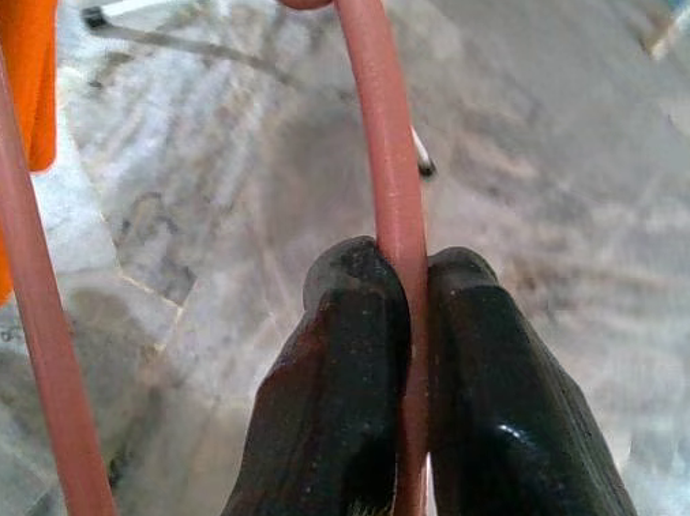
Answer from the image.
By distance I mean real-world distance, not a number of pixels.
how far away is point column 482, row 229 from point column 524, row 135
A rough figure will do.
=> Somewhere around 274 millimeters.
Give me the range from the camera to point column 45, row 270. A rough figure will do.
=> Close to 136 millimeters.
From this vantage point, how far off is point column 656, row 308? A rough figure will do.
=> Roughly 1134 millimeters.
